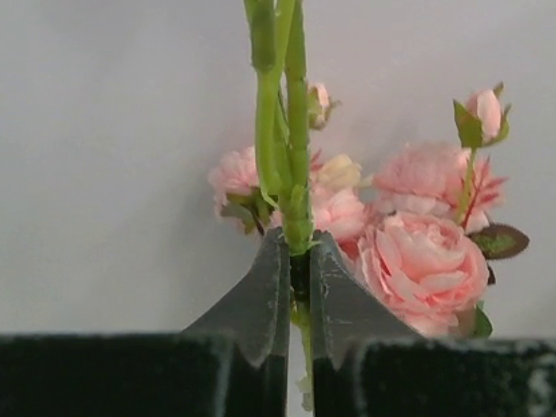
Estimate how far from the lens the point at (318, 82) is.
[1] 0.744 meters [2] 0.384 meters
2
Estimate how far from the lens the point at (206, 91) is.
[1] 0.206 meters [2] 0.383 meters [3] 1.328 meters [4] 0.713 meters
2
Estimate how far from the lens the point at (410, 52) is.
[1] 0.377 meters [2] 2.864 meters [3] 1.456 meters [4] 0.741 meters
1
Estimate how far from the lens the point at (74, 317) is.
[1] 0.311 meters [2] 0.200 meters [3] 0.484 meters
3
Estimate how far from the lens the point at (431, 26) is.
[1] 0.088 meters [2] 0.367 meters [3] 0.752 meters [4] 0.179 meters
2
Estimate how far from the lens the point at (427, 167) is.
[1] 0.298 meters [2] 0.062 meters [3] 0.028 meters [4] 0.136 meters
1
